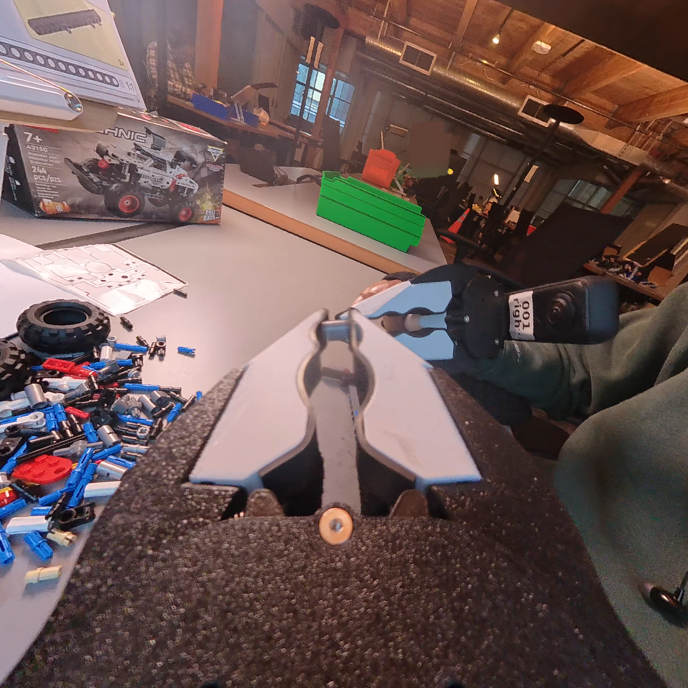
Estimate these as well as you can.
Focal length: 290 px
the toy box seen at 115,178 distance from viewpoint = 0.412 m
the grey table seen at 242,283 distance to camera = 0.427 m
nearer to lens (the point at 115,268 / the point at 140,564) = The point at 140,564
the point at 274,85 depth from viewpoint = 3.133 m
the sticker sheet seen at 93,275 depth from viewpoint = 0.318 m
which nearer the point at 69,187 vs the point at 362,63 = The point at 69,187
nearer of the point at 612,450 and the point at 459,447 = The point at 459,447
